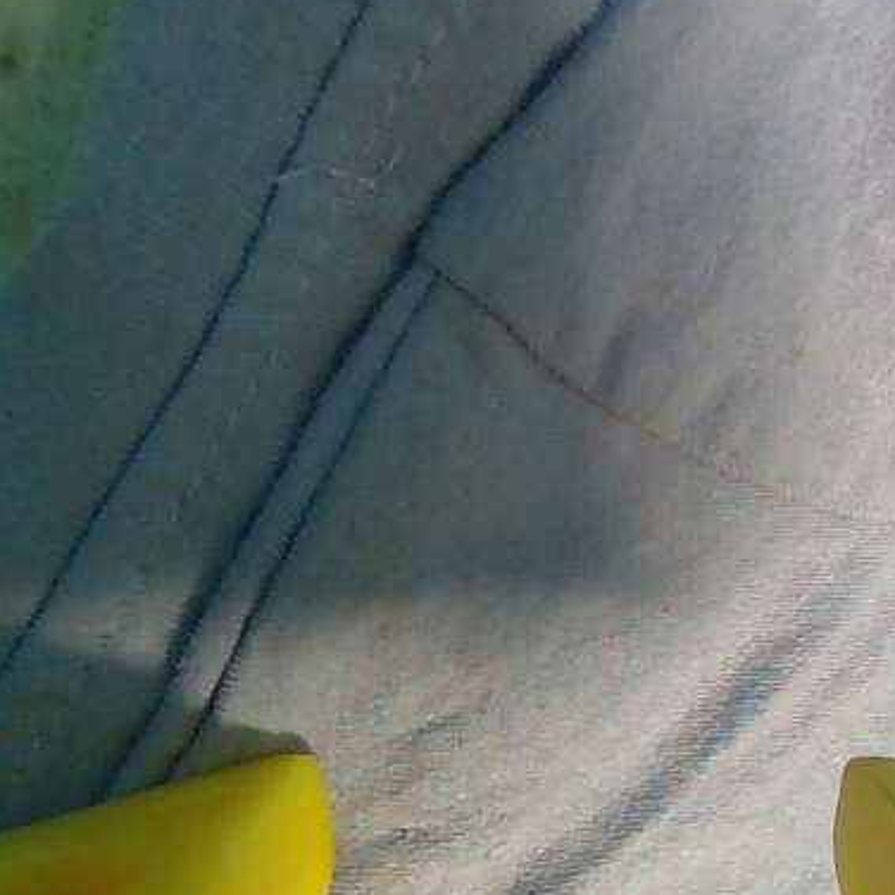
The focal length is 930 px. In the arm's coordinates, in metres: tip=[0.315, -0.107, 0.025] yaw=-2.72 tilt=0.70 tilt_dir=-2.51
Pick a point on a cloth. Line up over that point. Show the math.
Cloth: at (603, 367)
Where the gripper would land: (495, 735)
Error right in the picture ≈ 0.014 m
Error up in the picture ≈ 0.040 m
Picture right, in the arm's axes = (cos(yaw), sin(yaw)) = (cos(-2.72), sin(-2.72)) = (-0.912, -0.409)
Picture up, in the arm's axes = (-sin(yaw), cos(yaw)) = (0.409, -0.912)
Move = error right · picture right + error up · picture up = 0.014 · (-0.912, -0.409) + 0.040 · (0.409, -0.912) = (0.004, -0.042) m
Goal = tip + move = (0.315, -0.107) + (0.004, -0.042) = (0.319, -0.149) m
Distance to move = √(0.004² + (-0.042)²) = 0.042 m
Lined up before the move (within 0.02 m)? 0.042 ≥ 0.02, so no
